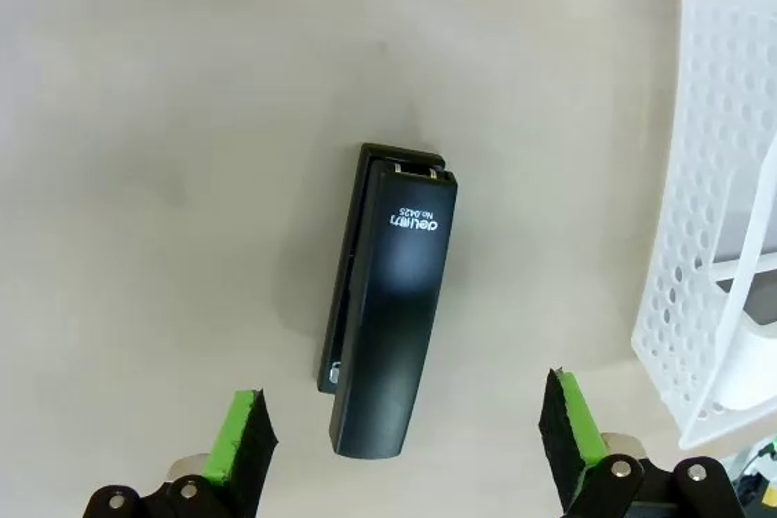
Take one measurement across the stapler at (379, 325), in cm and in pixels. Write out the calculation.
Real size ≈ 12.3 cm
Edge pixels: (355, 457), (413, 150)
Size in pixels = √((413 - 355)² + (457 - 150)²) = 312 px
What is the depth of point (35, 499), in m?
0.258
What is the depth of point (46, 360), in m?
0.211
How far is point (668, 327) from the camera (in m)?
0.218
